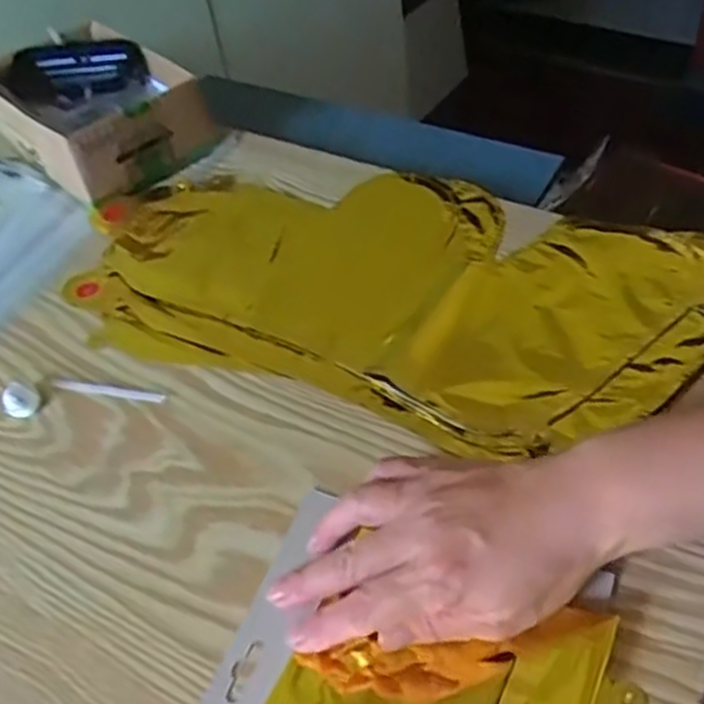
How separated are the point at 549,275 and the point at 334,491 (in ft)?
0.689

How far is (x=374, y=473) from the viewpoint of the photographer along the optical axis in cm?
38.7

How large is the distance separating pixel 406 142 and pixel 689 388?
0.379 m

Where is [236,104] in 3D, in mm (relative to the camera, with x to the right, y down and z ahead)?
(-115, -248, 758)

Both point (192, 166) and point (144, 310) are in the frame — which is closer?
point (144, 310)

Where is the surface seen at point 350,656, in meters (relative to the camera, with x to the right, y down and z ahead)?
(0.000, 0.139, 0.363)

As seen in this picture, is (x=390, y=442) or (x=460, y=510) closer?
(x=460, y=510)

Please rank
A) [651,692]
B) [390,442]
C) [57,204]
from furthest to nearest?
[57,204] → [390,442] → [651,692]

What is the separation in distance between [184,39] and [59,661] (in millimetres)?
926

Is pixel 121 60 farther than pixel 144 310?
Yes

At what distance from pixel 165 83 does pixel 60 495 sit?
0.403 metres

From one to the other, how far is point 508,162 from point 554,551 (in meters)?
0.428

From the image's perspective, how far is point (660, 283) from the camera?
0.498 meters

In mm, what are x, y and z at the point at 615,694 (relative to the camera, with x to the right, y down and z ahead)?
(115, 149, 336)

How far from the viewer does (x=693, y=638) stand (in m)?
0.348

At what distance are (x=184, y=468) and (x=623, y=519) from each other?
247mm

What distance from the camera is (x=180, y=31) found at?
1.081 metres

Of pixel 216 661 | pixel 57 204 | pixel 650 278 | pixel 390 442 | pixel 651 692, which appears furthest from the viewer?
pixel 57 204

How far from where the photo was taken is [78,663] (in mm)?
386

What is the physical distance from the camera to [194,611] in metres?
0.395

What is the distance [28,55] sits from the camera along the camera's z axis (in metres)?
0.695

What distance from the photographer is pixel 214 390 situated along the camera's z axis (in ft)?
1.610

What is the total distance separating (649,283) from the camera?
499 millimetres
